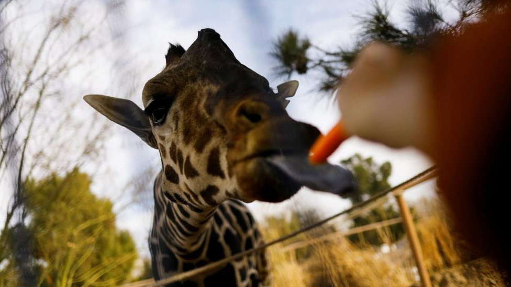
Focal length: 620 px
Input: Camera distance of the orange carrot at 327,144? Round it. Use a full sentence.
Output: The distance from the camera to the orange carrot at 327,144 is 89 cm.
